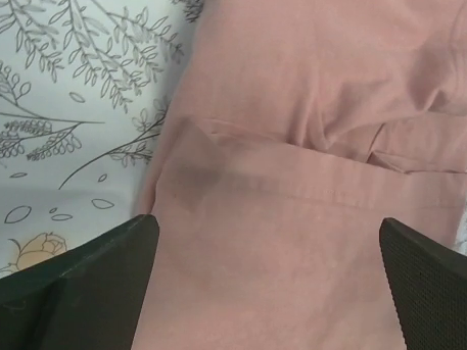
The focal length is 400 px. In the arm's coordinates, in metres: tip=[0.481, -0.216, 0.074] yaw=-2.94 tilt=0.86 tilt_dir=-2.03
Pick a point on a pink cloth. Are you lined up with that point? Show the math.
Pink cloth: at (351, 48)
Where the gripper would land if lowered vertically: (213, 199)
Gap right in the image ~ 0.084 m
Gap up in the image ~ 0.070 m
Image right, in the arm's axes = (cos(yaw), sin(yaw)) = (cos(-2.94), sin(-2.94)) = (-0.980, -0.200)
Image up, in the arm's axes = (-sin(yaw), cos(yaw)) = (0.200, -0.980)
Move = gap right * image right + gap up * image up = 0.084 * (-0.980, -0.200) + 0.070 * (0.200, -0.980) = (-0.068, -0.085) m
Goal = tip + move = (0.481, -0.216) + (-0.068, -0.085) = (0.413, -0.301) m
Distance to move = sqrt((-0.068)**2 + (-0.085)**2) = 0.109 m
Lined up (within 0.02 m)? 0.109 >= 0.02, so no
